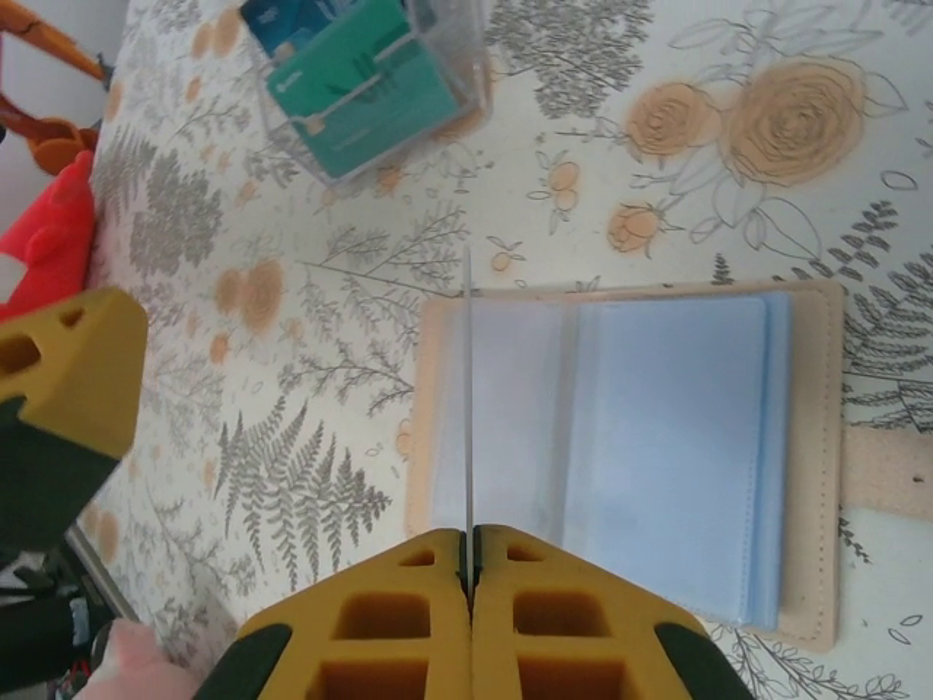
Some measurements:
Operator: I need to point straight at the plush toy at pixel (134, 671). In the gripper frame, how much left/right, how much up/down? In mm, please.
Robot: 178 mm to the left, 217 mm down
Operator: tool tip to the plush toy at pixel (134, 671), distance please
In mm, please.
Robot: 308 mm
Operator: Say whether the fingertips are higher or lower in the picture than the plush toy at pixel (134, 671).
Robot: higher
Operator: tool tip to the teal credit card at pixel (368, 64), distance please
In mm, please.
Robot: 233 mm
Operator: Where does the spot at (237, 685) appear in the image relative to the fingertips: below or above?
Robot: below
